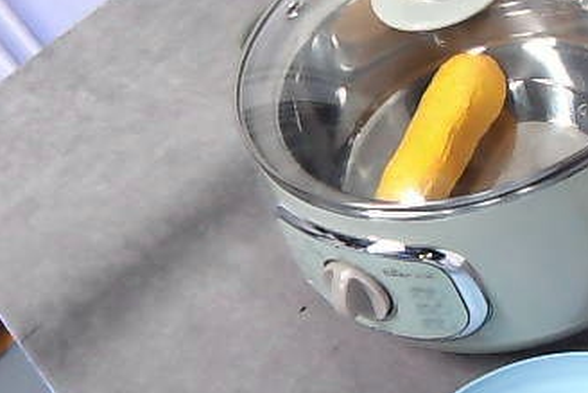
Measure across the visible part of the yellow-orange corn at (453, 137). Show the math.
True size ≈ 4.2 cm
Edge pixels: (413, 116), (478, 151)
Size in pixels = √((478 - 413)² + (151 - 116)²) = 74 px
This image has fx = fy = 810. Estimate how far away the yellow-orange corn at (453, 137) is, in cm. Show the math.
Depth = focal length × true size / size in pixels = 810 × 4.2 / 74 = 46.0 cm
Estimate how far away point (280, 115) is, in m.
0.436
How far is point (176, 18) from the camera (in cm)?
75.6
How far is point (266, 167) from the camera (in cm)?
39.8
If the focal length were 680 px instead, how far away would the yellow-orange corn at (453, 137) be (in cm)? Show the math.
Depth = focal length × true size / size in pixels = 680 × 4.2 / 74 = 38.6 cm
